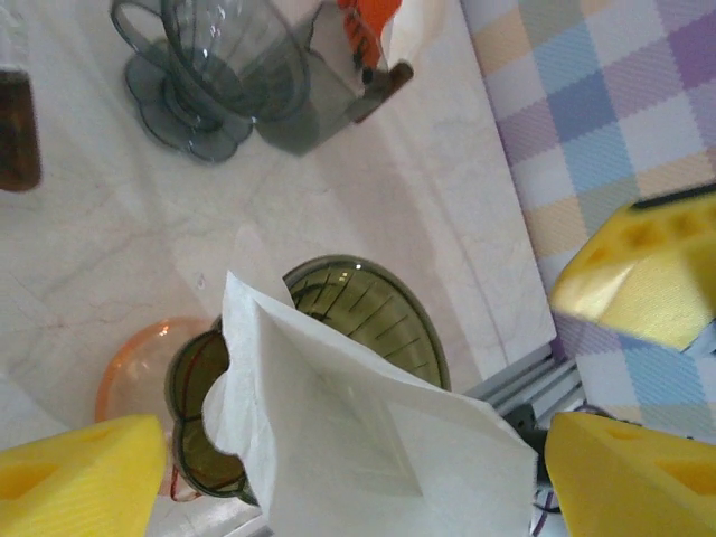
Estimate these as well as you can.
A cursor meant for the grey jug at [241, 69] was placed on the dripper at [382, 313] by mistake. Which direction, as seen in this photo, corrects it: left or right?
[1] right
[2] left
2
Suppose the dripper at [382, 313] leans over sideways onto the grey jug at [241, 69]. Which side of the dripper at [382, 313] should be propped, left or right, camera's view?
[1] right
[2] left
2
